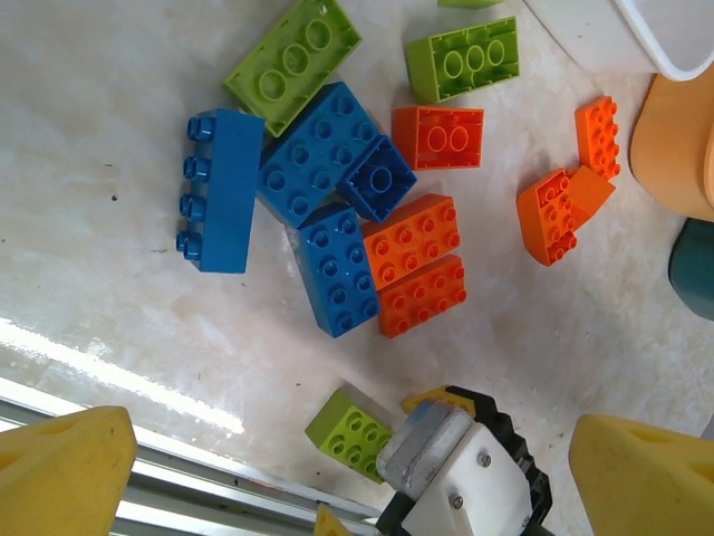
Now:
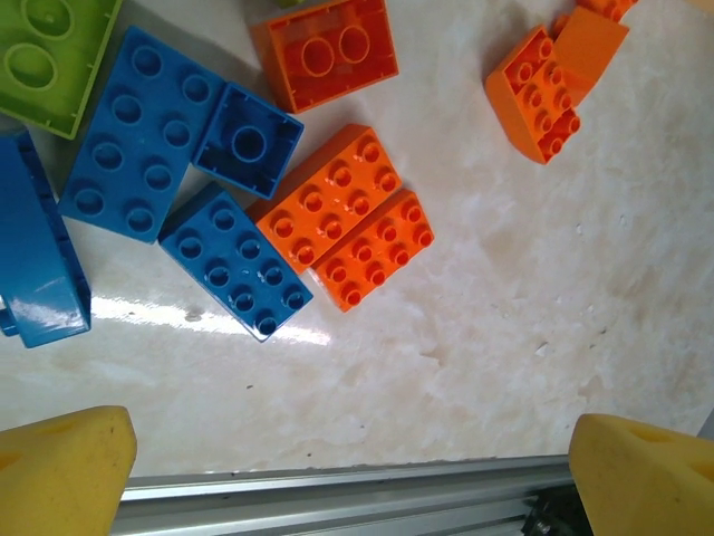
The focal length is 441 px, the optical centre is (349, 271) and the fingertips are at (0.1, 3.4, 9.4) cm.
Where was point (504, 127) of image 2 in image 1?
[523, 233]
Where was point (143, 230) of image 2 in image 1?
[299, 213]
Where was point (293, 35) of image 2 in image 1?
[425, 121]
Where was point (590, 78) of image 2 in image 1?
[587, 214]
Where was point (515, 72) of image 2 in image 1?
[544, 192]
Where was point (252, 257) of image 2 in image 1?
[357, 262]
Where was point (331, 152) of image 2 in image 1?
[422, 206]
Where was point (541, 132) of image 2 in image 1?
[552, 240]
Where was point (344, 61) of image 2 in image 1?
[450, 147]
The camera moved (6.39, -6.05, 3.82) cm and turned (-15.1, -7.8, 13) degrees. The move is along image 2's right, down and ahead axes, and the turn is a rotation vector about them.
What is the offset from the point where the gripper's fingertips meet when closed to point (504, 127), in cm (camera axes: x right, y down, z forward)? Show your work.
Match in image 1: (523, 233)
Lens distortion: small
Without the rotation = (523, 233) rotated by (15.1, 7.8, -13) degrees = (584, 51)
Shift in x = 584 - 504 = 80 px
Pixels from centre = 584 - 349 = 235 px
Depth = (focal length · move right - pixels from centre · move ahead) / shift = (441 · 6.39 - 235 · 3.82) / 80 = (2817.99 - 897.7) / 80 = 1920.29 / 80 = 24.0 cm
Right of the camera = (x - centre x) · depth / focal length = (504 - 349) · 24.0 / 441 = 8.4 cm
Down from the camera = (y - centre y) · depth / focal length = (127 - 271) · 24.0 / 441 = -7.8 cm
From the fingertips = (right, down, depth) - fingertips = (8.4, -7.8, 24.0) - (0.1, 3.4, 9.4) = (8.3, -11.2, 14.6) cm
Between the fingers? no
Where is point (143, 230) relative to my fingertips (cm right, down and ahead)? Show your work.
Match in image 1: (299, 213)
Lens distortion: small
Without the rotation = (299, 213) rotated by (15.1, 7.8, -13) degrees = (331, 96)
Shift in x = 331 - 143 = 188 px
Pixels from centre = 331 - 349 = -18 px
Depth = (focal length · move right - pixels from centre · move ahead) / shift = (441 · 6.39 - (-18) · 3.82) / 188 = (2817.99 - (-68.76)) / 188 = 2886.75 / 188 = 15.4 cm
Right of the camera = (x - centre x) · depth / focal length = (143 - 349) · 15.4 / 441 = -7.2 cm
Down from the camera = (y - centre y) · depth / focal length = (230 - 271) · 15.4 / 441 = -1.4 cm
From the fingertips = (right, down, depth) - fingertips = (-7.2, -1.4, 15.4) - (0.1, 3.4, 9.4) = (-7.3, -4.8, 6.0) cm
Between the fingers? no
